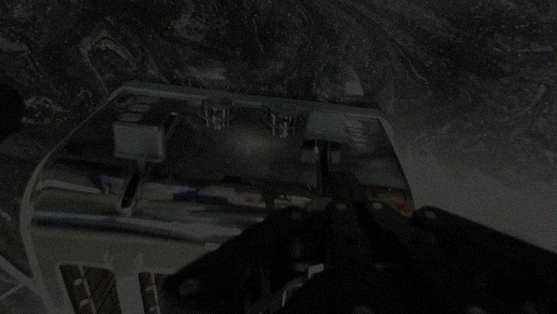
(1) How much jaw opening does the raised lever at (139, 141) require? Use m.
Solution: about 0.031m
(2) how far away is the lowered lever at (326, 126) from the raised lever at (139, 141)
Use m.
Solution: about 0.148m
